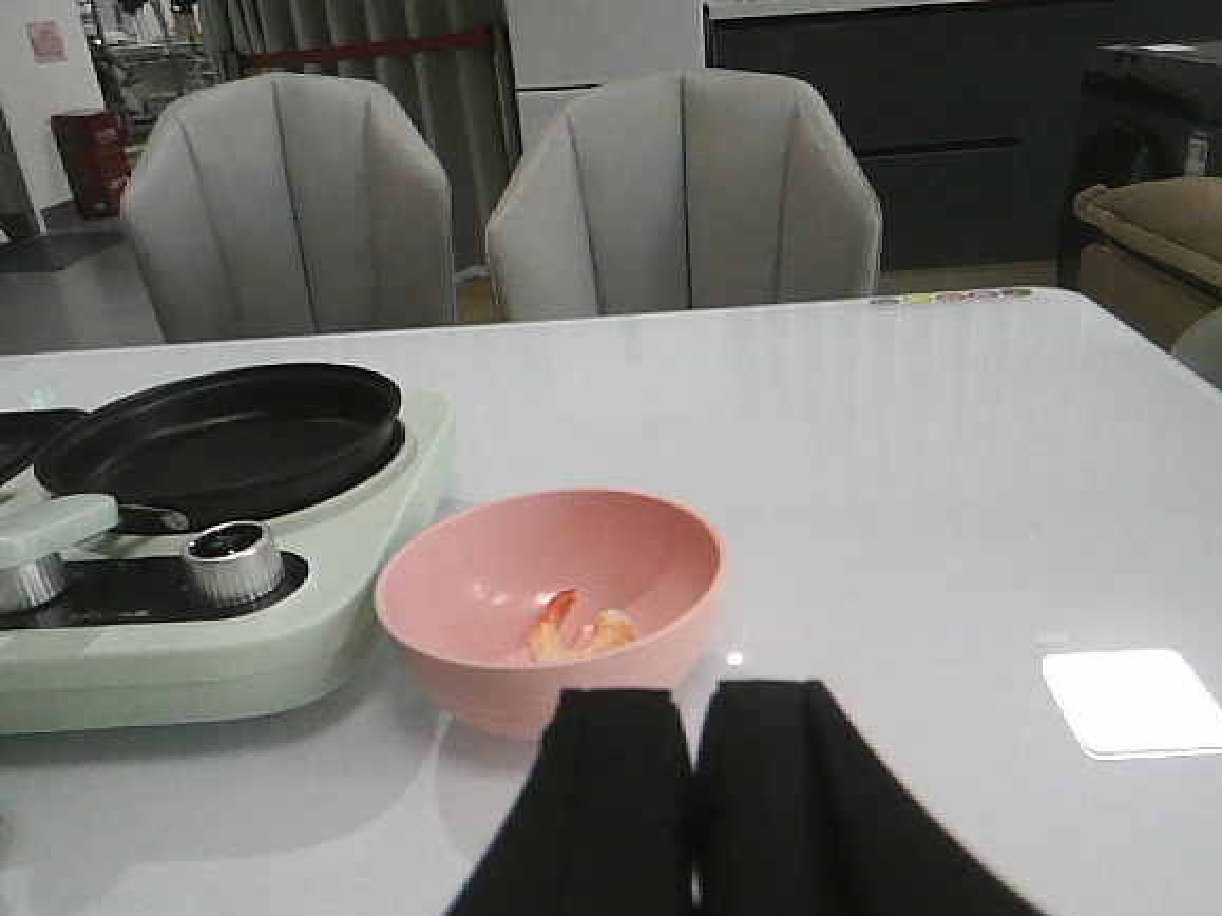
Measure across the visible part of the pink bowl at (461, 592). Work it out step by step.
Physical size ≈ 12.6 cm
Edge pixels: (404, 658), (720, 544)
Size in pixels = √((720 − 404)² + (658 − 544)²) = 336 px
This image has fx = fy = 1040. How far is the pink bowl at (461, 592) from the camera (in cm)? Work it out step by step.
Depth = focal length × physical size / size in pixels = 1040 × 12.6 / 336 = 39.0 cm
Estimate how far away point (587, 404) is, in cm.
71.4
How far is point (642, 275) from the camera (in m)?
1.333
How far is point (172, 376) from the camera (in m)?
0.824
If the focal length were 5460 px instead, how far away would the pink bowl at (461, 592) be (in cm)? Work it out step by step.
Depth = focal length × physical size / size in pixels = 5460 × 12.6 / 336 = 204.8 cm
